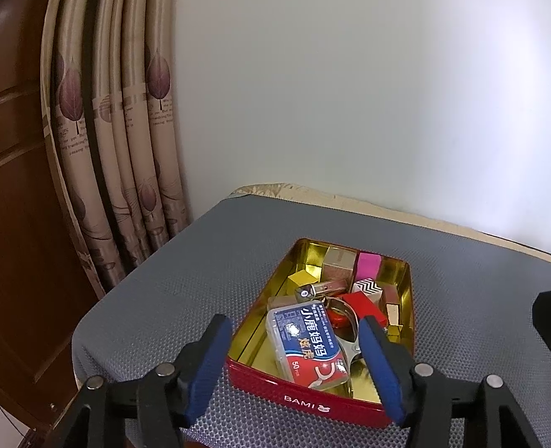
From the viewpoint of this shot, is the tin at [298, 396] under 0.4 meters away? Yes.
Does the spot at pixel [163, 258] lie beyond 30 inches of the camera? No.
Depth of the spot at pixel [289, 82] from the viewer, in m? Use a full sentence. The distance between the lens and the spot at pixel [289, 82] is 0.593 meters.
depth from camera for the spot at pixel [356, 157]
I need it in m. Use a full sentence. The estimated depth of the spot at pixel [356, 157] from the camera is 0.618 meters.
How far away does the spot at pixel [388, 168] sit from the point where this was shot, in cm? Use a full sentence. Measured from the camera, the spot at pixel [388, 168] is 59.6 centimeters away.
